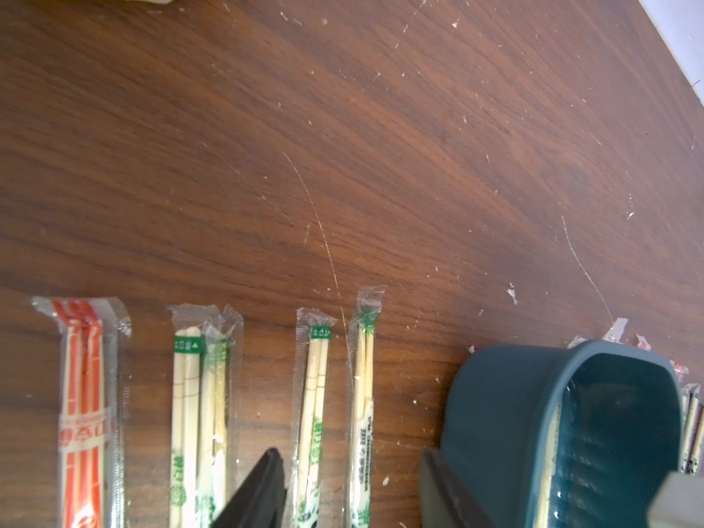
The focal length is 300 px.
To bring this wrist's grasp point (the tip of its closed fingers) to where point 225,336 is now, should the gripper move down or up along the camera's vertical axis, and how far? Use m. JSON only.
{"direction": "up", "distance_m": 0.028}

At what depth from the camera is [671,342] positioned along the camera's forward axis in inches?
13.97

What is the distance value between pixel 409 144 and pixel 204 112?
0.352 ft

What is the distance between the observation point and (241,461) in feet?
0.409

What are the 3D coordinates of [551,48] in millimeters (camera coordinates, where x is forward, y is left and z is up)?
(249, -158, 160)

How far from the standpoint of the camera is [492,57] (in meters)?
0.214

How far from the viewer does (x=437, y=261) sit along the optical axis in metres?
0.183

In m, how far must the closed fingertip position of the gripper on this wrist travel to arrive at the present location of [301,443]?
0.055

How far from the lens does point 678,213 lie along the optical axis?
14.56 inches

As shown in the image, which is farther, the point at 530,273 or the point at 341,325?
the point at 530,273

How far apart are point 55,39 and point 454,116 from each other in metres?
0.189

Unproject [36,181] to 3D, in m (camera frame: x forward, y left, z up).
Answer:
(0.100, 0.106, 0.026)

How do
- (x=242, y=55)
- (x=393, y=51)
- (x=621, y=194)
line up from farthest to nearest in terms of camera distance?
(x=621, y=194)
(x=393, y=51)
(x=242, y=55)

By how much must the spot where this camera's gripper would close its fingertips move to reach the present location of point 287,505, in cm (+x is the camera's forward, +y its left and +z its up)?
(4.1, 3.0, -4.9)

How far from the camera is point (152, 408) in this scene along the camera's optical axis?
111 millimetres

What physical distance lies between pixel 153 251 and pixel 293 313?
2.40 inches

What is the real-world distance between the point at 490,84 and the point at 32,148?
0.798 ft

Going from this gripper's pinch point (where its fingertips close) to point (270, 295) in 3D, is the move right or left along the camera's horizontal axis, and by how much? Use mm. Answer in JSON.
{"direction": "left", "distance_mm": 37}

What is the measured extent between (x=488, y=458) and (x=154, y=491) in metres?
0.145

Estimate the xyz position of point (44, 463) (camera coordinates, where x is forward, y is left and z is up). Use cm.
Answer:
(9.5, 10.5, -6.3)

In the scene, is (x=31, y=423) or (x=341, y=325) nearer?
(x=31, y=423)

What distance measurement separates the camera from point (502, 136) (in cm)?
21.7

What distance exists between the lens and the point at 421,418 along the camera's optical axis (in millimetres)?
172

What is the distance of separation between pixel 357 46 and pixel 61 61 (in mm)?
124

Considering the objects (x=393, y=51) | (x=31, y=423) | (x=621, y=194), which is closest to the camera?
(x=31, y=423)

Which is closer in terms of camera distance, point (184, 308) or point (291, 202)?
point (184, 308)

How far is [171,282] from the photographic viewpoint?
11.7 centimetres
